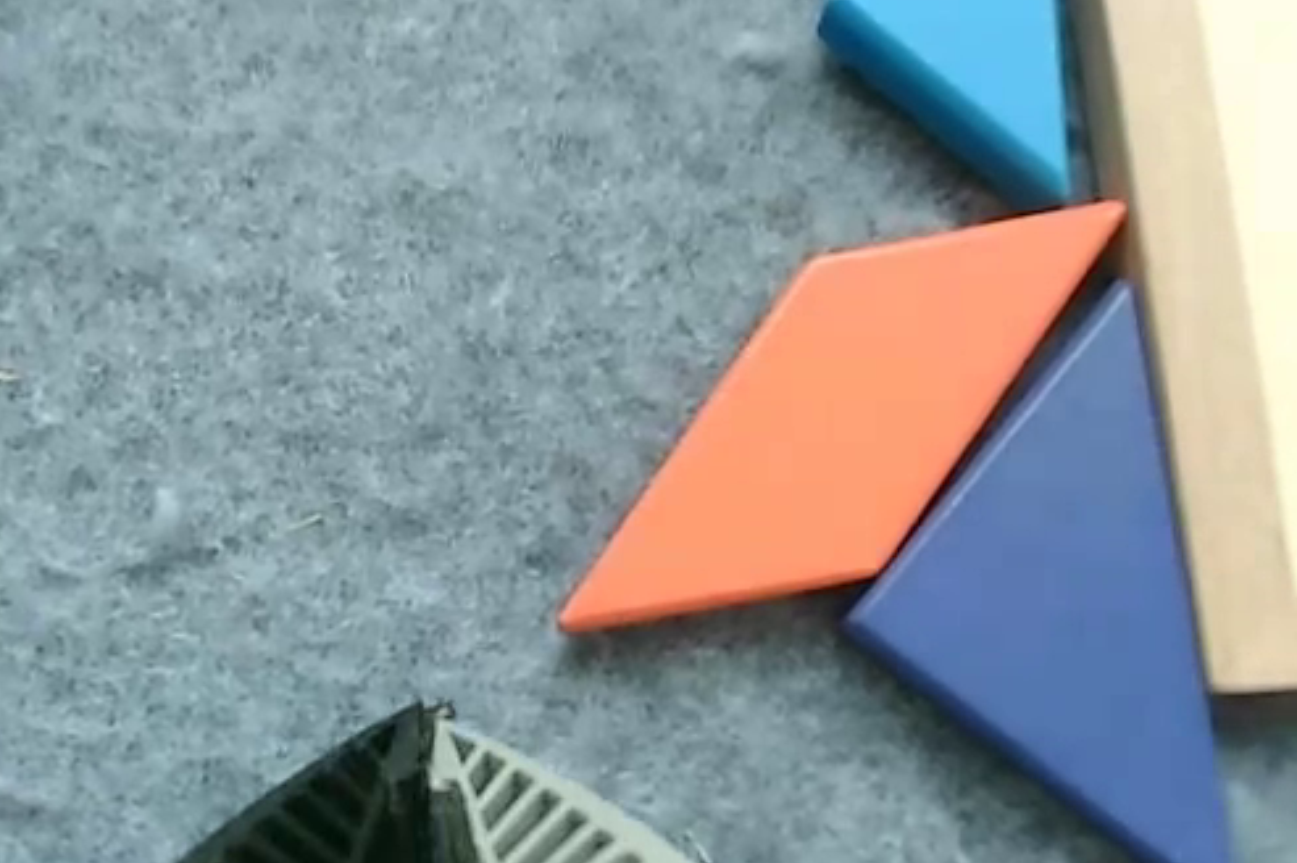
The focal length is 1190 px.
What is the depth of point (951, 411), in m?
0.12
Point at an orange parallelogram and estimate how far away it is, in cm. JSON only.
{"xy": [856, 414], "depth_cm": 12.5}
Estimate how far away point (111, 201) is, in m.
0.15
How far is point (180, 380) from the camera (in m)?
0.14
